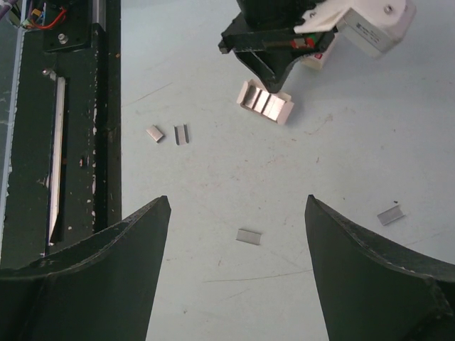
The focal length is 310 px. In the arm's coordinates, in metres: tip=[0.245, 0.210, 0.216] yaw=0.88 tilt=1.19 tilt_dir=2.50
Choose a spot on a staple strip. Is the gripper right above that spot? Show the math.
Staple strip: at (249, 236)
Going straight down, the gripper lands at: (255, 239)
Offset right in the picture ≈ -0.008 m
Offset up in the picture ≈ 0.003 m
Picture right, in the arm's axes = (cos(yaw), sin(yaw)) = (cos(0.88), sin(0.88)) = (0.637, 0.771)
Picture up, in the arm's axes = (-sin(yaw), cos(yaw)) = (-0.771, 0.637)
Move = offset right × picture right + offset up × picture up = -0.008 × (0.637, 0.771) + 0.003 × (-0.771, 0.637) = (-0.007, -0.004) m
New position = tip + move = (0.245, 0.210) + (-0.007, -0.004) = (0.238, 0.206) m
Distance to move = √((-0.007)² + (-0.004)²) = 0.008 m
Lined up (within 0.02 m)? 0.008 < 0.02, so yes
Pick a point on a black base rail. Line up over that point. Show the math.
Black base rail: at (64, 128)
Going straight down, the gripper lands at: (255, 239)
Offset right in the picture ≈ -0.258 m
Offset up in the picture ≈ 0.149 m
Picture right, in the arm's axes = (cos(yaw), sin(yaw)) = (cos(0.88), sin(0.88)) = (0.637, 0.771)
Picture up, in the arm's axes = (-sin(yaw), cos(yaw)) = (-0.771, 0.637)
Move = offset right × picture right + offset up × picture up = -0.258 × (0.637, 0.771) + 0.149 × (-0.771, 0.637) = (-0.279, -0.104) m
New position = tip + move = (0.245, 0.210) + (-0.279, -0.104) = (-0.034, 0.106) m
Distance to move = √((-0.279)² + (-0.104)²) = 0.298 m
Lined up before the move (within 0.02 m)? 0.298 ≥ 0.02, so no
